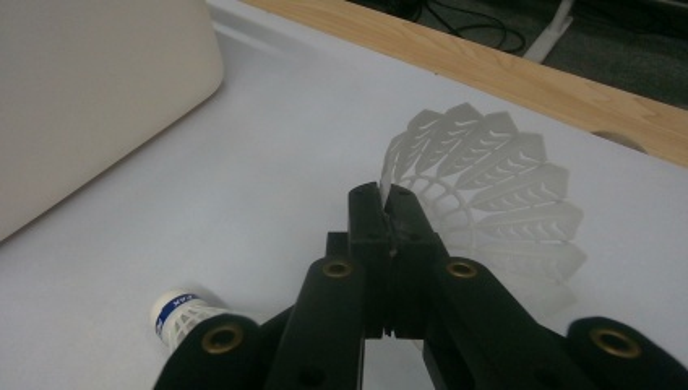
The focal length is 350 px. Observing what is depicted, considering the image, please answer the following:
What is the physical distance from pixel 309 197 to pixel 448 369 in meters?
0.179

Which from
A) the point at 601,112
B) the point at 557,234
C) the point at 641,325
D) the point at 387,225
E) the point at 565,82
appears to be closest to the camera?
the point at 387,225

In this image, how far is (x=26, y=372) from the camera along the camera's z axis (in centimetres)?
18.0

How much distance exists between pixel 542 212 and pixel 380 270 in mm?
98

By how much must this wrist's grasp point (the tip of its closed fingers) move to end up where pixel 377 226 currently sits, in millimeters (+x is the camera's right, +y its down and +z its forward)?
(0, 1, -25)

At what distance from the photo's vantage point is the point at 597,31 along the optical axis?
54.98 inches

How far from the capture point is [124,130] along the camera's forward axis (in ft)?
0.782

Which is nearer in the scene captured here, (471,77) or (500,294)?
(500,294)

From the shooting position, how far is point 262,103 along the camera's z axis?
11.46 inches

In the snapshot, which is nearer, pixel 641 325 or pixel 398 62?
pixel 641 325

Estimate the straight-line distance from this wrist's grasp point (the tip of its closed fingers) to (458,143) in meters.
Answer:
0.061

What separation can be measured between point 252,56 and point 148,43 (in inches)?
4.73

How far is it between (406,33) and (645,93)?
1.267 m

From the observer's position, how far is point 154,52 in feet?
0.746

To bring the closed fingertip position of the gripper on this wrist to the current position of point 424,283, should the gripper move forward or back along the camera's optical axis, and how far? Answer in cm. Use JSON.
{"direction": "back", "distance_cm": 3.4}

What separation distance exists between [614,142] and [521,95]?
8.3 centimetres

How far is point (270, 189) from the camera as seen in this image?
241 mm

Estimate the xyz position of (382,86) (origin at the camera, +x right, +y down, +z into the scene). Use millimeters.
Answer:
(33, -91, 299)

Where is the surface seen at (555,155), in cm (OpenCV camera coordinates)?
(15.2, -2.8, 25.1)

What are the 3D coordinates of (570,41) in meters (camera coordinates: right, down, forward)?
(0.887, -0.597, 1.369)

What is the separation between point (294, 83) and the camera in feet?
1.000

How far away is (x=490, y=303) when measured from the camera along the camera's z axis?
62 millimetres

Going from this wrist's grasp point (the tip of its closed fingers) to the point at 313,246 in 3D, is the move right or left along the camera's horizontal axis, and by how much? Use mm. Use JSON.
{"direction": "left", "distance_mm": 27}

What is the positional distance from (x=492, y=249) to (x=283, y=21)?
0.314m

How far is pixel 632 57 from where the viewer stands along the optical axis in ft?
4.262

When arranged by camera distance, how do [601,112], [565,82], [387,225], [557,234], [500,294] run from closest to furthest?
1. [500,294]
2. [387,225]
3. [557,234]
4. [601,112]
5. [565,82]

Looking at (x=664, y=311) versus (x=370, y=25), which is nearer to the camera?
(x=664, y=311)
